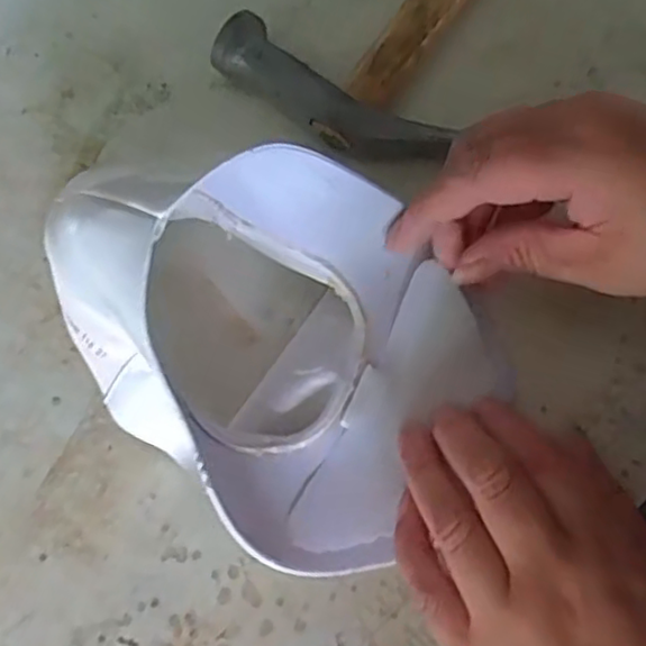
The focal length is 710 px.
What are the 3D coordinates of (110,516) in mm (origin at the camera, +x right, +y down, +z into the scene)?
(-80, 73, 286)

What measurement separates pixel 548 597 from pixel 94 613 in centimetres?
16.5

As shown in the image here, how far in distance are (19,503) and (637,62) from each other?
0.335 meters

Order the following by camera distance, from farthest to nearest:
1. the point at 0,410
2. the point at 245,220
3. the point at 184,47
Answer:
the point at 184,47 → the point at 0,410 → the point at 245,220

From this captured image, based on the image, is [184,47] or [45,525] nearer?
[45,525]

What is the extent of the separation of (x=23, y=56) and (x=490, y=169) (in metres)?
0.235

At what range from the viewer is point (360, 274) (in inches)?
11.13

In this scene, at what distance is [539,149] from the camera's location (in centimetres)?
22.7

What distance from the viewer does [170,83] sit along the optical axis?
0.333 m

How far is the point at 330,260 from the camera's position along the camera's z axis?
10.98 inches

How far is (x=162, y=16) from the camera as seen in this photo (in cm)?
34.4

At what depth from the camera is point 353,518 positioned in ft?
0.902

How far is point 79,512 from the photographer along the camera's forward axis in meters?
0.288

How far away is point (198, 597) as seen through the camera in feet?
0.910

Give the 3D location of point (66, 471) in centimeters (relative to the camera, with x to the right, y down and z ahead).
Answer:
(-9.9, 5.7, 29.2)

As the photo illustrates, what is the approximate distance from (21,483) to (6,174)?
134 mm

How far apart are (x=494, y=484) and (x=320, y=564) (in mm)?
76

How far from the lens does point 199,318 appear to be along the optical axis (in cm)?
30.2

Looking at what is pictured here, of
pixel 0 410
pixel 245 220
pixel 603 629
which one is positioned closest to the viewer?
pixel 603 629

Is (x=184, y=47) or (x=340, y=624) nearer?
(x=340, y=624)

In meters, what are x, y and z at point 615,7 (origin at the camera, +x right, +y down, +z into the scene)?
(0.146, -0.158, 0.334)

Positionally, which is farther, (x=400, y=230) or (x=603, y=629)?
(x=400, y=230)

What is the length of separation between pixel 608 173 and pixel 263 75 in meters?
0.160
